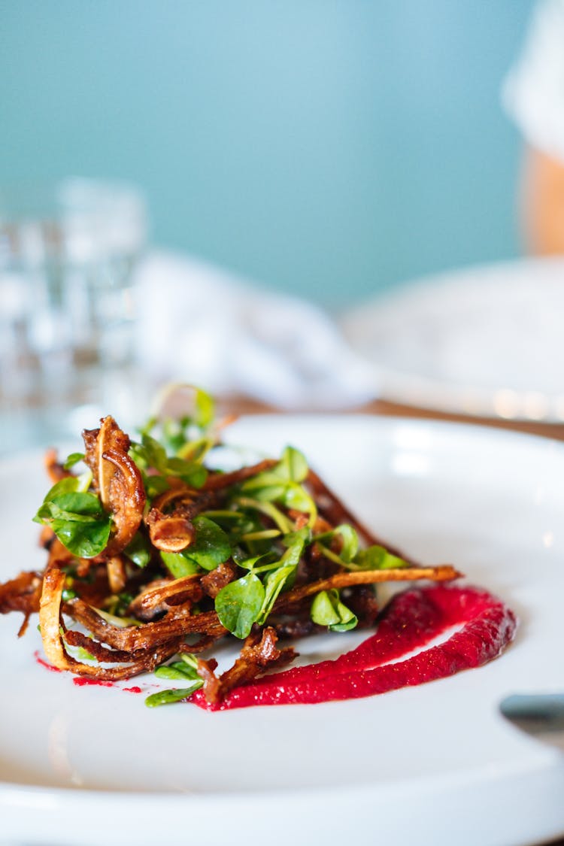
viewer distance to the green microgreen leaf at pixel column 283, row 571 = 0.465 metres
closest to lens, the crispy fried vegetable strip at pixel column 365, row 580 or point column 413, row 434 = The crispy fried vegetable strip at pixel column 365, row 580
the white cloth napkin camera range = 0.840 metres
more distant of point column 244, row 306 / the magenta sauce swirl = Point column 244, row 306
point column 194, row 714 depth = 0.432 metres
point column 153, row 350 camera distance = 0.886 metres
